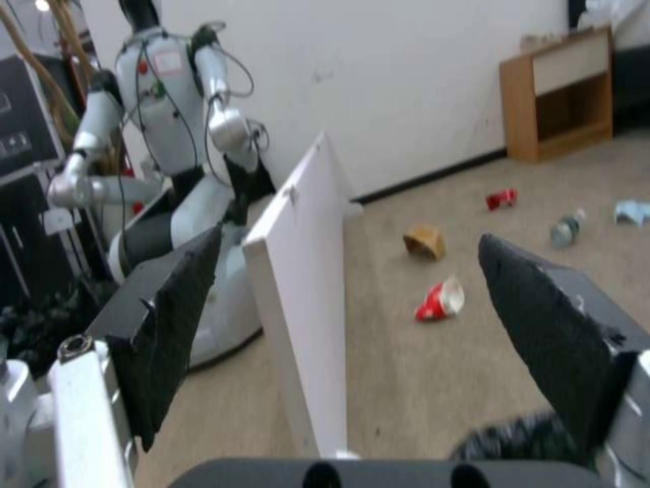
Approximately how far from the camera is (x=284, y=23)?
6.309ft

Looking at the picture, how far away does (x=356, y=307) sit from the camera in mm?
1134

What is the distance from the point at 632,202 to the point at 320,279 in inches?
43.04

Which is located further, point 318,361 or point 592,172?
point 592,172

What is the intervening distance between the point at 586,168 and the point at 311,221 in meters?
1.477

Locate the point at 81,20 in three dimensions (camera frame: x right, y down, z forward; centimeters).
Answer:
(-166.8, -113.0, 220.8)

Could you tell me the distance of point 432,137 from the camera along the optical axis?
2.043m

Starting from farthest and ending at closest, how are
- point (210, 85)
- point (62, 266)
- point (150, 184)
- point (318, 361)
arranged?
1. point (62, 266)
2. point (150, 184)
3. point (210, 85)
4. point (318, 361)

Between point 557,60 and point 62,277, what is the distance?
301.0cm

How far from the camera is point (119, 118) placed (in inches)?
48.41

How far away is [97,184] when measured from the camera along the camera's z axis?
1.158 m

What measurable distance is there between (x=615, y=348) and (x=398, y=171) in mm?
2078

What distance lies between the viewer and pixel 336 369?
0.707 meters

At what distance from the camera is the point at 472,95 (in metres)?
1.990

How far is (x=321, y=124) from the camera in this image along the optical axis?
6.663 feet

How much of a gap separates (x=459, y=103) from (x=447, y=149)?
0.704 ft

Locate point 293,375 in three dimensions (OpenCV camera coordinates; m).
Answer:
(-0.040, 0.123, 0.405)

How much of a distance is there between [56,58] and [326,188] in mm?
2536

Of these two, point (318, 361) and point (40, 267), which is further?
point (40, 267)

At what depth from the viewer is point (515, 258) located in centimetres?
10.9

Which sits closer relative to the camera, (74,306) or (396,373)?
(396,373)

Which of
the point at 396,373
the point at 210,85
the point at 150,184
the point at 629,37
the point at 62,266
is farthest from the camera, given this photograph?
the point at 62,266

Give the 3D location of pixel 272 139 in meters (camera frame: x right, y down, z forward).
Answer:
(-0.336, -0.483, 2.052)
